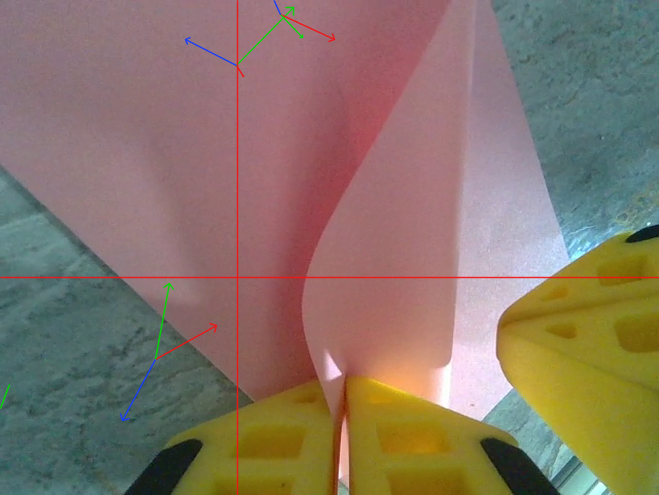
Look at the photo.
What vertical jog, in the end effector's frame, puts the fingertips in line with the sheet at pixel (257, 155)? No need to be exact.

up by 5 cm

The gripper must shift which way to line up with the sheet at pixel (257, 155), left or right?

left

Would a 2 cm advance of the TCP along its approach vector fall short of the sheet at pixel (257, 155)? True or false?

false

